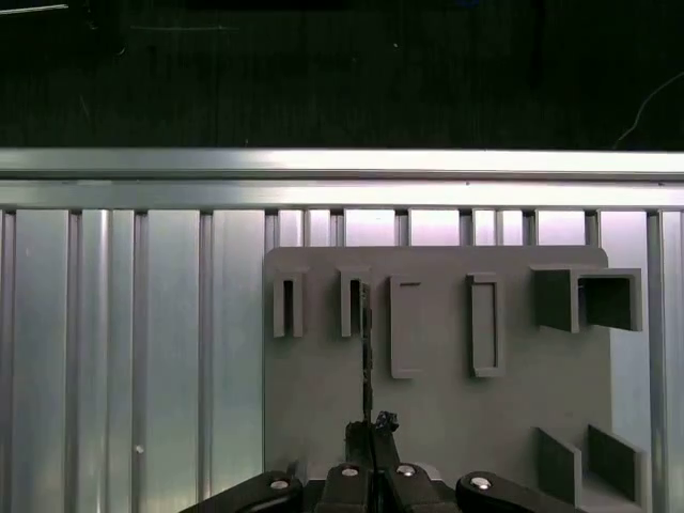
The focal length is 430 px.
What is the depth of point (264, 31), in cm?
108.0
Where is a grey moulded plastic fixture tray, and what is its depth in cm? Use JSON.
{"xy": [490, 337], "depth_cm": 24.2}
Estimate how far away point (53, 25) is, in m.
1.063
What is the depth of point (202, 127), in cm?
106.8
